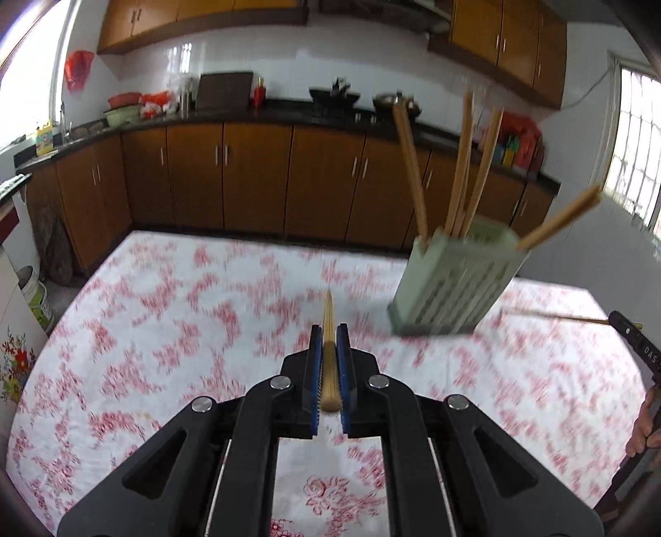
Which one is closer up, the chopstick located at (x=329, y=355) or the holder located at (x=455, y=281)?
the chopstick
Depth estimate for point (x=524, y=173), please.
142 centimetres
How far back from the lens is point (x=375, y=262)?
41 centimetres
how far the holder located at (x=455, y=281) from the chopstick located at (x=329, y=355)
18 centimetres
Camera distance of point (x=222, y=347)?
24 centimetres
